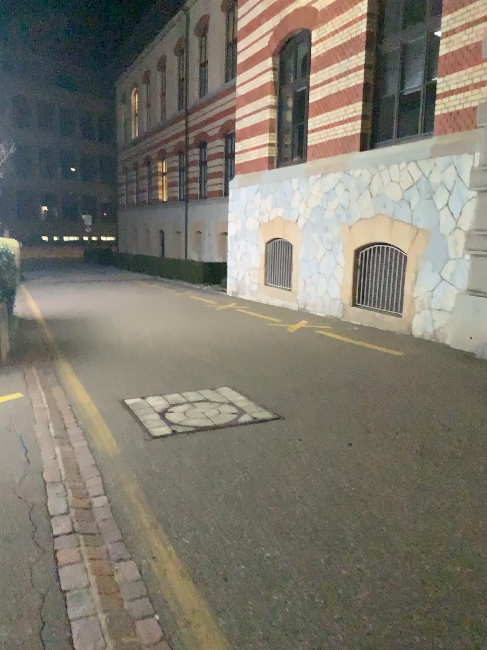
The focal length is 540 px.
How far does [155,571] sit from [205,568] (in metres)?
0.23

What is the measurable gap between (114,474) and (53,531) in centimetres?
72

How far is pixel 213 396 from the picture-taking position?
499 cm

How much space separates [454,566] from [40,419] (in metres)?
3.21

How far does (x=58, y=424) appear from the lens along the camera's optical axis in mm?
4242

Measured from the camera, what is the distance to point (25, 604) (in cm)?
214

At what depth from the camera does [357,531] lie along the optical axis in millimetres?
2742

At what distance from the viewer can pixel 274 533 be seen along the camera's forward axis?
2729 mm

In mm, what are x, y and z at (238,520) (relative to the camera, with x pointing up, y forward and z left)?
(-1069, 2854, 21)

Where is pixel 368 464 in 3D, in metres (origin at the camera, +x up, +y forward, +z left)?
(-0.96, 3.53, -0.82)

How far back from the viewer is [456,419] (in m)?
4.33

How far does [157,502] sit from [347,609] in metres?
1.27

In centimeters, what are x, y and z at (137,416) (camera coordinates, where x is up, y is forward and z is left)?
(-81, 447, 87)

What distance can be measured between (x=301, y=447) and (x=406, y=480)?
79 cm

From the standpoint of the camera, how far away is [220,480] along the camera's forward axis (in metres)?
3.33

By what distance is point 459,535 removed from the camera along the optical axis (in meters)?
2.69

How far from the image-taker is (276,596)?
2.25 m
